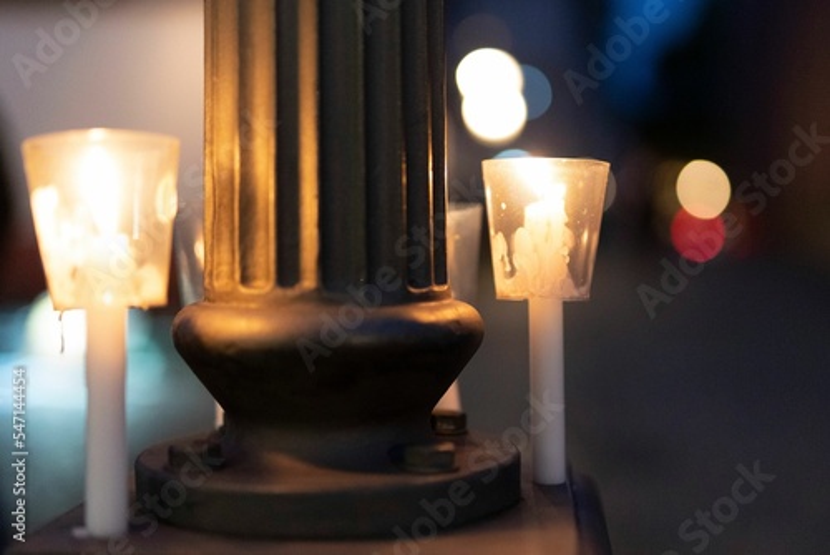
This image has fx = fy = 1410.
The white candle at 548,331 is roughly 15 mm across.
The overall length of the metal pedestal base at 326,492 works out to 167 mm.
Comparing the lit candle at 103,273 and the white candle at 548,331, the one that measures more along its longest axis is the lit candle.
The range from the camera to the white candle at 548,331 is 708 mm.
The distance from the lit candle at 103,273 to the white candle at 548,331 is 234 mm.
